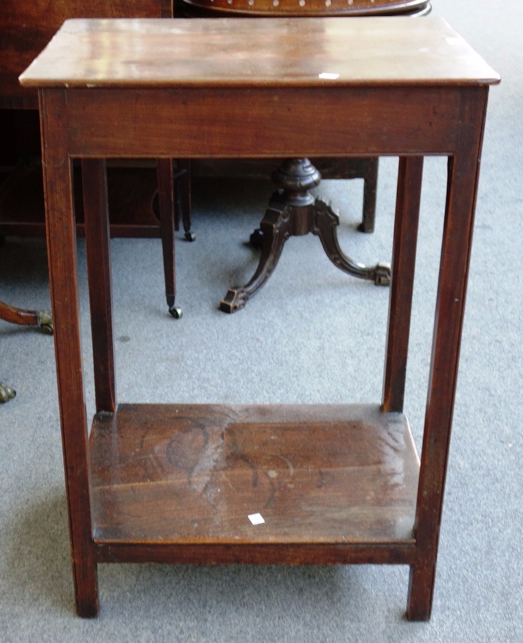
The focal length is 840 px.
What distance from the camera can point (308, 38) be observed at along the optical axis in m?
1.17

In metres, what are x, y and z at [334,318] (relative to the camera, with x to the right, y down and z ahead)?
(0.19, -0.01, 2.17)

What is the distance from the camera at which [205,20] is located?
1260mm

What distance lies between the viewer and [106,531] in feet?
4.08

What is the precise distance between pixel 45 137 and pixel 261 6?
1.25 m

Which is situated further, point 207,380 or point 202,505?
point 207,380

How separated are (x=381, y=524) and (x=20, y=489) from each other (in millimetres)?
698

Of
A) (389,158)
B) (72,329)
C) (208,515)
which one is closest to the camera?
(72,329)

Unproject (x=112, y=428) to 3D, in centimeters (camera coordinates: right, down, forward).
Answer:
(-26, 19, 146)

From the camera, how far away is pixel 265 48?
3.62 ft

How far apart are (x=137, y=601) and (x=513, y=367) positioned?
106cm

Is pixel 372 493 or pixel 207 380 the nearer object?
pixel 372 493

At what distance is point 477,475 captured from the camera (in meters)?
1.61

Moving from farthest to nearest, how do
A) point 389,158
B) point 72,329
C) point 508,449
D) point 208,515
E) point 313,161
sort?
1. point 389,158
2. point 313,161
3. point 508,449
4. point 208,515
5. point 72,329

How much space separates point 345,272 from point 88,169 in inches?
46.3

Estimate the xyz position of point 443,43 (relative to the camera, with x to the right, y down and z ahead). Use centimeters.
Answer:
(24, -36, 110)

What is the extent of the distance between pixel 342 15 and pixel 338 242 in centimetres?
58

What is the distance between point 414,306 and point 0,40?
3.92 ft

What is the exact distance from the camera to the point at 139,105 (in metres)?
0.96

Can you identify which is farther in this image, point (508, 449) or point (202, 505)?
point (508, 449)

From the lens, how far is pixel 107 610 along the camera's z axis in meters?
1.32

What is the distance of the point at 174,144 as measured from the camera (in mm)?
979

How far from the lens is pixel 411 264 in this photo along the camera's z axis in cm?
144
